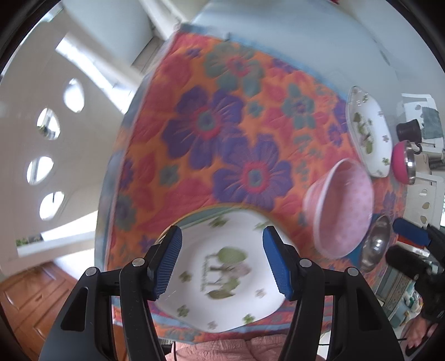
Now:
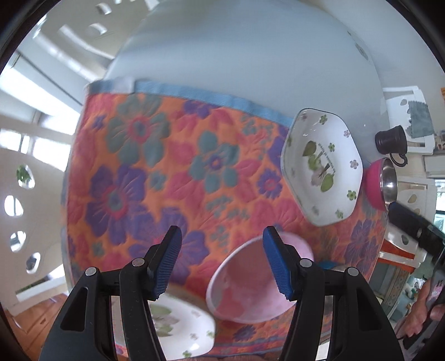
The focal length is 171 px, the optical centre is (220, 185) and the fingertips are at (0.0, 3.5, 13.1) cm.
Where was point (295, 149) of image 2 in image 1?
[350, 114]
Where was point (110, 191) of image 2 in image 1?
[203, 111]
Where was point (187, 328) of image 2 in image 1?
[255, 283]
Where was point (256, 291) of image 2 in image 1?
[329, 229]
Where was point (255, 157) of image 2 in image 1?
[325, 111]
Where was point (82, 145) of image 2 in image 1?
[170, 67]
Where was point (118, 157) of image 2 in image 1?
[216, 82]
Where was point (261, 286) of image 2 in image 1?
[331, 225]
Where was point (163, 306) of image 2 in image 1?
[239, 250]
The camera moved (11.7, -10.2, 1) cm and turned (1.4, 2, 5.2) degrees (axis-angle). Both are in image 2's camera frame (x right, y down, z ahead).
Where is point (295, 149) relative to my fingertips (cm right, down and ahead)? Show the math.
Same point in image 1: (350, 114)
Lens distortion: too large to triangulate
Depth ≈ 25.3 cm
Right of the camera ≈ 12.0 cm
Down from the camera ≈ -5.8 cm
From the fingertips = (right, down, depth) − fingertips = (12.0, -5.8, 25.3) − (0.0, 3.5, 13.1) = (12.0, -9.3, 12.2) cm
Would closing now pinch that exact spot? no
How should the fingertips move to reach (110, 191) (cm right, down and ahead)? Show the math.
Same point in image 1: (203, 111)
Lens distortion: too large to triangulate
Depth ≈ 20.7 cm
Right of the camera ≈ -15.6 cm
Down from the camera ≈ 0.9 cm
From the fingertips = (right, down, depth) − fingertips = (-15.6, 0.9, 20.7) − (0.0, 3.5, 13.1) = (-15.6, -2.6, 7.6) cm
Would closing now pinch that exact spot? no
